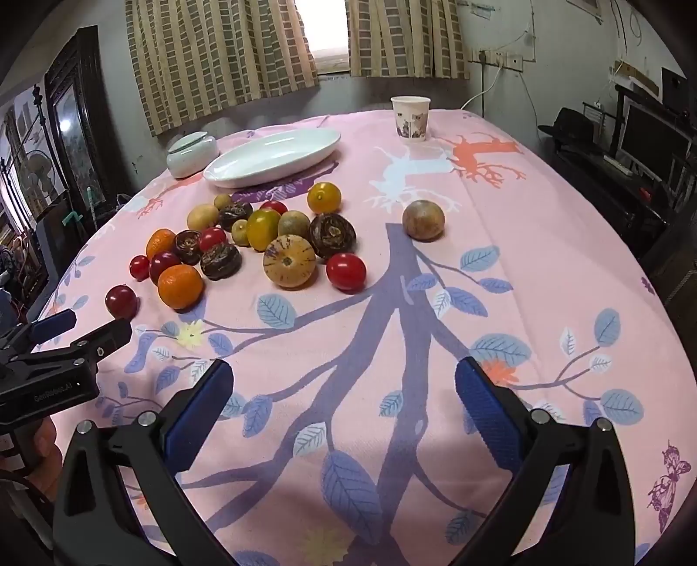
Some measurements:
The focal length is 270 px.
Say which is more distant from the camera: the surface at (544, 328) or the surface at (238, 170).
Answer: The surface at (238, 170).
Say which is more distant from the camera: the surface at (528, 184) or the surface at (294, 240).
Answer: The surface at (528, 184).
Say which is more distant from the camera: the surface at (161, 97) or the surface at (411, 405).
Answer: The surface at (161, 97).
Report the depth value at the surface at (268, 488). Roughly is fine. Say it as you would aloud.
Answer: Four inches.
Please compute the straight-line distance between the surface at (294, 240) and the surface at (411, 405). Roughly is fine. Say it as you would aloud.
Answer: Six inches.
